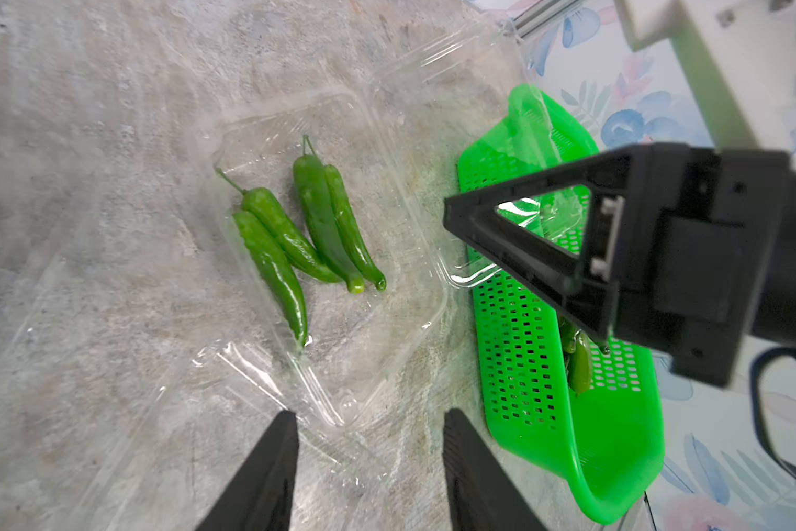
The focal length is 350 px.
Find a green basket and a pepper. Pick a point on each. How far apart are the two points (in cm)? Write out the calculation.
Green basket: pixel (594, 438), depth ≈ 41.2 cm
Pepper: pixel (272, 265), depth ≈ 21.2 cm
Difference in the image plane ≈ 38.5 cm
Depth difference = 41.2 − 21.2 = 20.0 cm
Total distance = √(difference in the image plane² + depth difference²) = √(38.5² + 20.0²) = 43.4 cm
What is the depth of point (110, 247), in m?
0.18
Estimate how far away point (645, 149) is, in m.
0.12
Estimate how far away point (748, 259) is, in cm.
10.1
